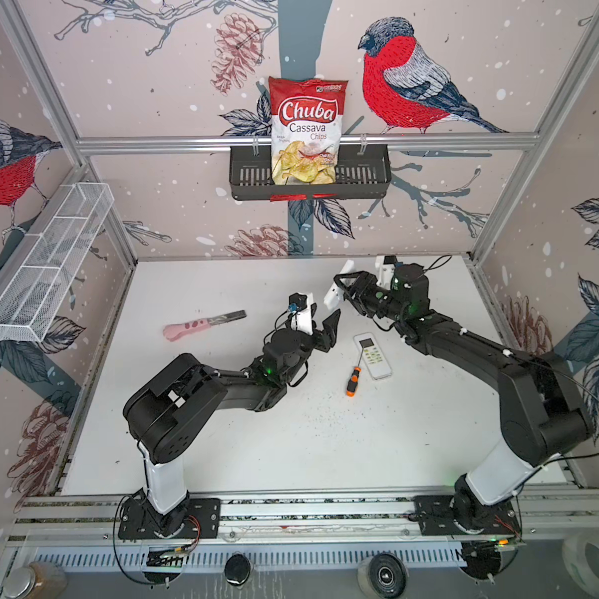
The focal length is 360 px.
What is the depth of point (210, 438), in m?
0.856
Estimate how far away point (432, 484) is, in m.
0.800
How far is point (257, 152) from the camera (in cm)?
94.1
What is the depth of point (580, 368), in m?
0.841
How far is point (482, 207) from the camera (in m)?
1.130
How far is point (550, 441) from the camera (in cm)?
46.4
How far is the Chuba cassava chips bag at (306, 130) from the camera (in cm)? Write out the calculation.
Endpoints: (270, 130), (343, 130)
Physical size ≈ 17.4 cm
Size in the image = 343 - 270 = 73 px
Depth = focal length · physical size / size in the image = 360 · 17.4 / 73 = 85.8 cm
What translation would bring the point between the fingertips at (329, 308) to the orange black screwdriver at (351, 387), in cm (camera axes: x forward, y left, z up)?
5.7, -6.3, -20.2
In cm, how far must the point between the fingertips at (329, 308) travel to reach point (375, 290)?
12.0
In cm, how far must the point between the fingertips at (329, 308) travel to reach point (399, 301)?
18.0
